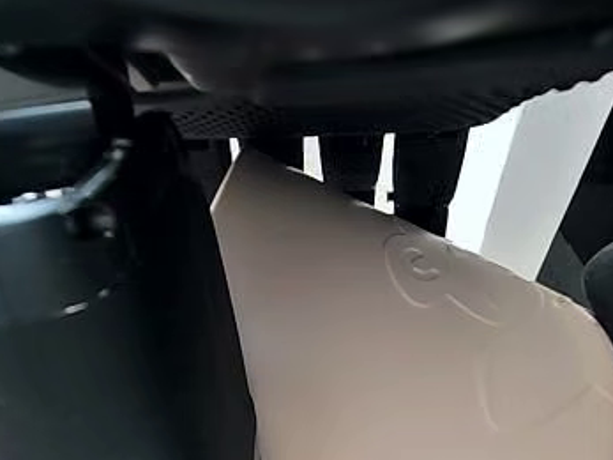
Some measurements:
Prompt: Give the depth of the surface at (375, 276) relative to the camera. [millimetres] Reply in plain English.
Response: The distance between the lens and the surface at (375, 276) is 88 mm.

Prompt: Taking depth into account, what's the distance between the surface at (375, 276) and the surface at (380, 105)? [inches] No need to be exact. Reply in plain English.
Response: The distance of the surface at (375, 276) from the surface at (380, 105) is about 1 in.

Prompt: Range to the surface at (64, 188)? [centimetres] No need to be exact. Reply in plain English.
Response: The camera sees the surface at (64, 188) at a depth of 5 cm.

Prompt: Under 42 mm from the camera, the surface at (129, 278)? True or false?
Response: false

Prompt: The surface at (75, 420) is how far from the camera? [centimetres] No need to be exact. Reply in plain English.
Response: In this image, the depth of the surface at (75, 420) is roughly 6 cm.

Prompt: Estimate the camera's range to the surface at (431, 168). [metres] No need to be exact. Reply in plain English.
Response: From the viewpoint of this photo, the surface at (431, 168) is 0.12 m away.

